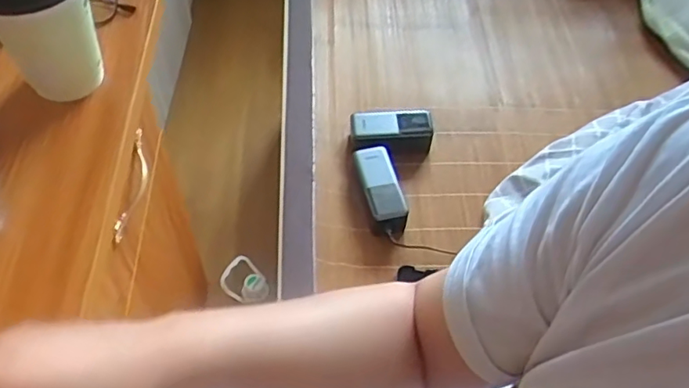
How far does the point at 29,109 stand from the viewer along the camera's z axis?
498 mm

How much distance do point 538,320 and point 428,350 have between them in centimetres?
13.1

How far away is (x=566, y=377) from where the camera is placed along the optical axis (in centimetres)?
29.9

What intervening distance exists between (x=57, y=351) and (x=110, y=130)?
26.1cm

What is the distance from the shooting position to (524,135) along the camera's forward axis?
37.39 inches

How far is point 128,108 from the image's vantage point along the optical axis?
532mm

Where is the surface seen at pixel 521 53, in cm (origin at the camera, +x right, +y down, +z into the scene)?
(34.7, -27.5, 113.5)

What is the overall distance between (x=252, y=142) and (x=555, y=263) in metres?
1.282

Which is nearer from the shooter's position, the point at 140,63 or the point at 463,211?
the point at 140,63

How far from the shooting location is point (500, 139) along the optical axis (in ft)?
3.090

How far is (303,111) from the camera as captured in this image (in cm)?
94.2

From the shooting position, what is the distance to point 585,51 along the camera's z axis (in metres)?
1.139

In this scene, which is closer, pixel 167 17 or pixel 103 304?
pixel 103 304

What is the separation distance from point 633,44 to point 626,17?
0.056 m

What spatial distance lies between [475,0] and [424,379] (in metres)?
0.886

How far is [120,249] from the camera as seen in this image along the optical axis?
1.863 ft

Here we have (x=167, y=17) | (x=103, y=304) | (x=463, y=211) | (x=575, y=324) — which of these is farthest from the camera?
(x=167, y=17)

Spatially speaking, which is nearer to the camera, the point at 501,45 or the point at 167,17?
the point at 501,45

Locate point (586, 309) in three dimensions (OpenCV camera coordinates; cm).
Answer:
(12.4, 5.9, 29.8)

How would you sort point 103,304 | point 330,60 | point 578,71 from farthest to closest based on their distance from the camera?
point 578,71
point 330,60
point 103,304

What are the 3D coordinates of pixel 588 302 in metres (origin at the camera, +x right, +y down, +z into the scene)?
(0.125, 0.055, 0.296)

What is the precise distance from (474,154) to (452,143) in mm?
39

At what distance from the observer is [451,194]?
887mm
